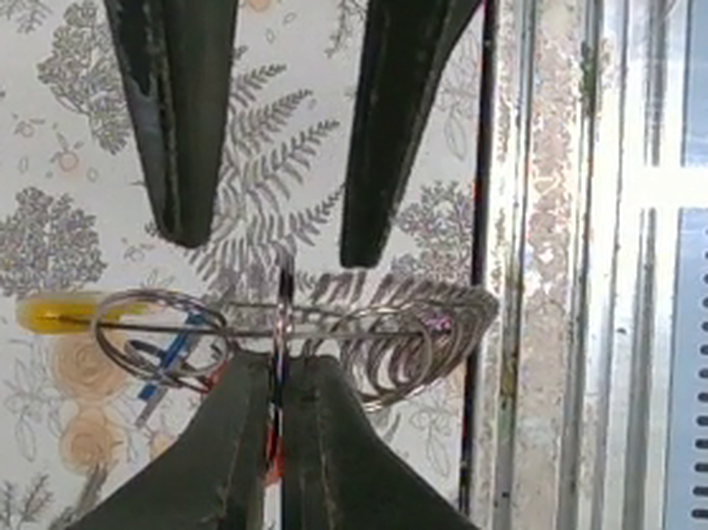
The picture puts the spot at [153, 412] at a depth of 0.474 meters.
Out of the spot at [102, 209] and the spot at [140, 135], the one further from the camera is the spot at [102, 209].
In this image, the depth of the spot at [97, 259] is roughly 0.474 meters.
